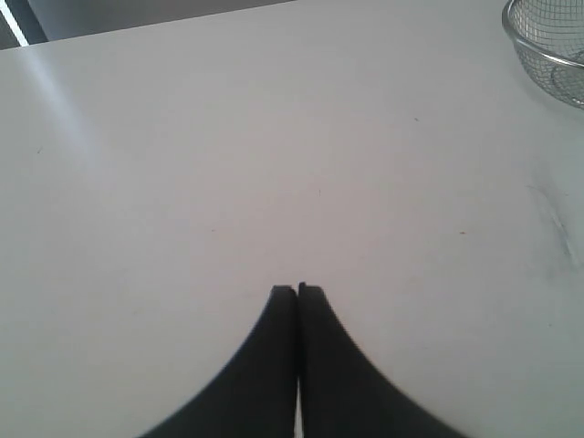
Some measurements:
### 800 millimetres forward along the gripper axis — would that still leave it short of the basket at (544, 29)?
Nope.

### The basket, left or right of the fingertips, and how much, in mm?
235 millimetres right.

